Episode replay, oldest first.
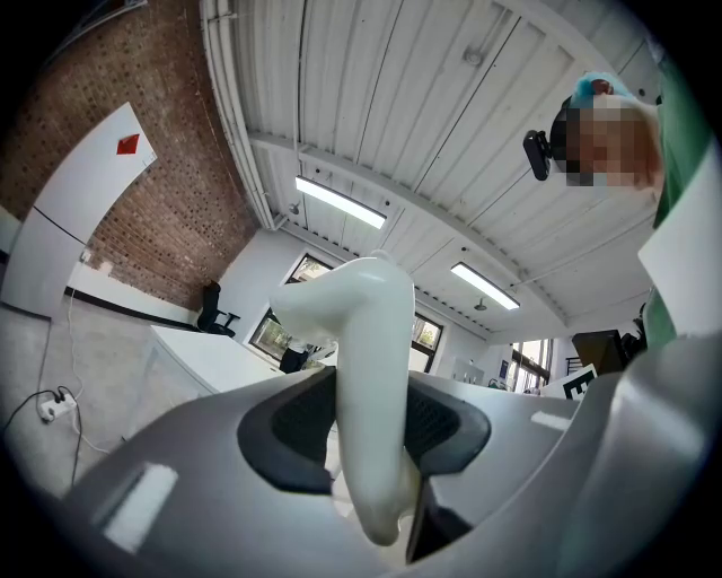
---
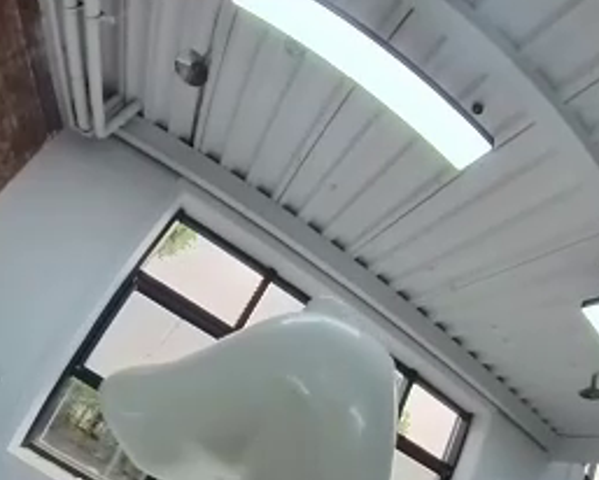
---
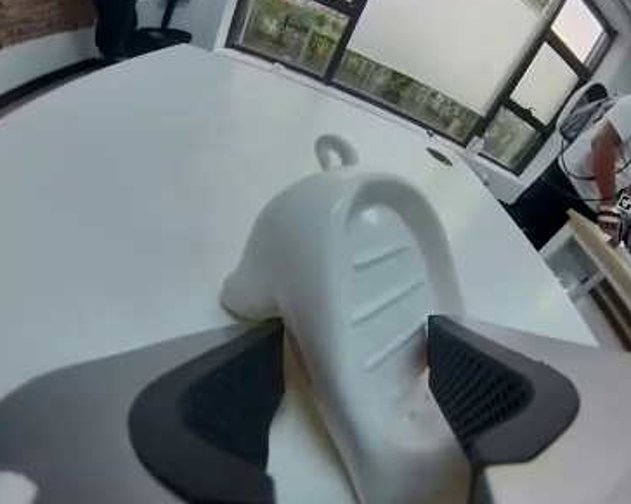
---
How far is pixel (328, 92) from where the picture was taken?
~185cm.
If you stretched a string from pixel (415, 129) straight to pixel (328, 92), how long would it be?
~88cm.
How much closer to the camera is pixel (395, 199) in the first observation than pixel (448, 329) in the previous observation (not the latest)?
135cm.
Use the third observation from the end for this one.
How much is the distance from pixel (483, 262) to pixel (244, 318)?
~392cm.
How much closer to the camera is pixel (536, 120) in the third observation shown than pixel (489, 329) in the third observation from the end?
143cm.
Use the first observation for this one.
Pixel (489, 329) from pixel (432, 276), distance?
~230cm.
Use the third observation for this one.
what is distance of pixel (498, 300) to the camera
~21cm.
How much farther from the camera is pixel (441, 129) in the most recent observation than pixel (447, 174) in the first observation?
92cm.
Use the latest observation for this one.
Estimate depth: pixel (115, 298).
~11cm.
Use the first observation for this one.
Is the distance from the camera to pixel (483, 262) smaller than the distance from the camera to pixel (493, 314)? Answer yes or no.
Yes.
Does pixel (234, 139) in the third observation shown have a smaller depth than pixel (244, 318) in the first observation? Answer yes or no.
Yes.
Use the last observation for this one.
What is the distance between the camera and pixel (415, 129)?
~210cm.
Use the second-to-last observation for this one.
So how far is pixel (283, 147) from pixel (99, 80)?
~122cm.
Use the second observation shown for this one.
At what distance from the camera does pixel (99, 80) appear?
~206cm.
